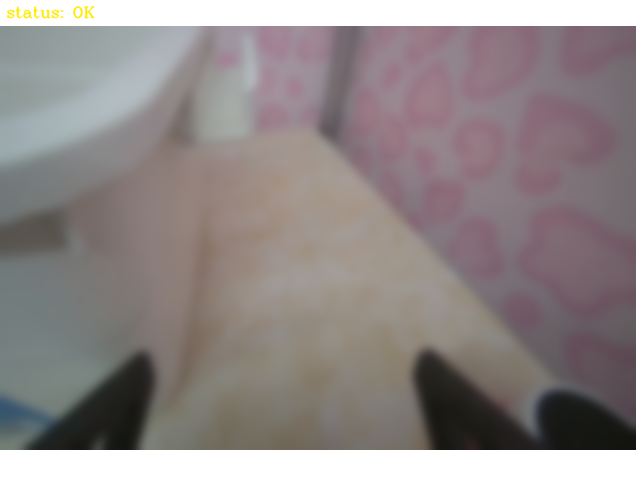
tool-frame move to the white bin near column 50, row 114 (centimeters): left 4.2, then up 8.1, then back 1.0
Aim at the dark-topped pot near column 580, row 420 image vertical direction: down
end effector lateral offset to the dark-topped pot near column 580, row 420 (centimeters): right 13.8
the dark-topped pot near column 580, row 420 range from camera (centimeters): 12.1
